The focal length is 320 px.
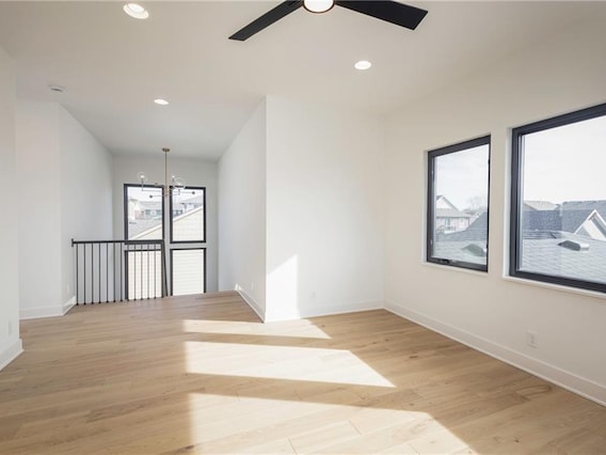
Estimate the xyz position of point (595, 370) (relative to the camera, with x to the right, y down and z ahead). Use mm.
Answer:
(2146, 1043, 2244)

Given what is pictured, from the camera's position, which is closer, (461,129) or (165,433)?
(165,433)

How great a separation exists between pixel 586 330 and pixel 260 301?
3.41 metres

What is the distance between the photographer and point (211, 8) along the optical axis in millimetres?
2352

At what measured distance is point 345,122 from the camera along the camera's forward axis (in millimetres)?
4481

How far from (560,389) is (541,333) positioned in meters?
0.42

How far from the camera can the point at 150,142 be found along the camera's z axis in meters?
6.54

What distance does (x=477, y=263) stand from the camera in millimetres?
3335

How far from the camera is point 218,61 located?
10.3ft

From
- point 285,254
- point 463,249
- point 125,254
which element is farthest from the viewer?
point 125,254

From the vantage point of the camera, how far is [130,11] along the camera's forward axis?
2.40 meters

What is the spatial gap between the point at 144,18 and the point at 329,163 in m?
2.59

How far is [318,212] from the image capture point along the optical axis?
439cm

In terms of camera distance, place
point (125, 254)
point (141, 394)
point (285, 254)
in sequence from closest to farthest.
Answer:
point (141, 394)
point (285, 254)
point (125, 254)

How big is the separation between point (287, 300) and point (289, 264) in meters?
0.48

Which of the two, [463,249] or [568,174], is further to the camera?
[463,249]

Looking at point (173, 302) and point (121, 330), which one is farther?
point (173, 302)

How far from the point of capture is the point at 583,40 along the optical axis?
2.32 metres

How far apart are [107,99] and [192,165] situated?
4.36m

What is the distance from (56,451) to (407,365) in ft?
8.27

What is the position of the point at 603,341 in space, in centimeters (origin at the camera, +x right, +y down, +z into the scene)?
(217, 82, 221)

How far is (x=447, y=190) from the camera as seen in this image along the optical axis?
12.5 ft

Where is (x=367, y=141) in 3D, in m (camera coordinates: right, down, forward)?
(0.95, -1.25, 4.61)
